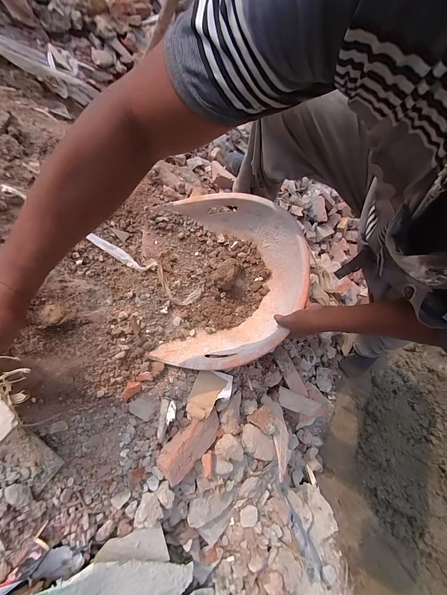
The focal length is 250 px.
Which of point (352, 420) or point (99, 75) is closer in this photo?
point (99, 75)

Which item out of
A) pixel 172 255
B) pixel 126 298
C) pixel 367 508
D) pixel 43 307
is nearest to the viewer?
pixel 43 307

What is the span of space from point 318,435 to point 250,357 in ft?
2.532

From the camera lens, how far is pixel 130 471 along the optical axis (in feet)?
1.586

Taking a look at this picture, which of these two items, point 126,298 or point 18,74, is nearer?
point 126,298

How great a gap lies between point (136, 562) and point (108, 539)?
0.062m

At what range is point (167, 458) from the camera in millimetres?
496

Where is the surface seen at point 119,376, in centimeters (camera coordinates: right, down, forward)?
(-22.5, 17.2, 54.8)

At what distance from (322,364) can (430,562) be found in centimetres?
86.2

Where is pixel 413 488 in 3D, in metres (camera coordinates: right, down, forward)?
(0.802, 0.807, 1.069)

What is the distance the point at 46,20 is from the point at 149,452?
1.405m

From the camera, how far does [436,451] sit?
3.642ft

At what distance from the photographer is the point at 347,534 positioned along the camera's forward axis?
101.8 cm

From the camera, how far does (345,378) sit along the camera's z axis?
3.811 feet

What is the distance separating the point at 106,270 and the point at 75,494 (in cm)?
43.5

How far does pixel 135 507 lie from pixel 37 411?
252mm

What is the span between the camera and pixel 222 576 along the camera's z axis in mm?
580

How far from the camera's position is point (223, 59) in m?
0.190

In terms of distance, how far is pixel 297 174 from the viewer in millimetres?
562

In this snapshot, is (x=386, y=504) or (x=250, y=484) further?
(x=386, y=504)

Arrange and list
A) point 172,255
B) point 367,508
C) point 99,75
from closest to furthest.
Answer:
1. point 172,255
2. point 99,75
3. point 367,508

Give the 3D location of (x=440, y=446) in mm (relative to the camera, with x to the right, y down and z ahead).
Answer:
(949, 654, 1110)

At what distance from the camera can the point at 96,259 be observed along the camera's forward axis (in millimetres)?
593
